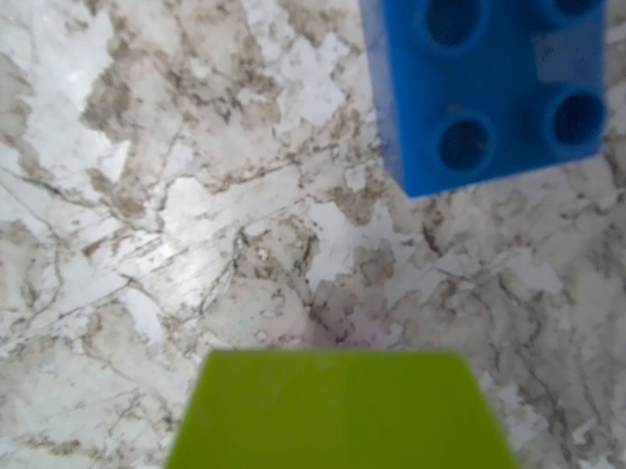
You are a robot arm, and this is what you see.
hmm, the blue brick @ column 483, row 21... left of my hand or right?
Right.
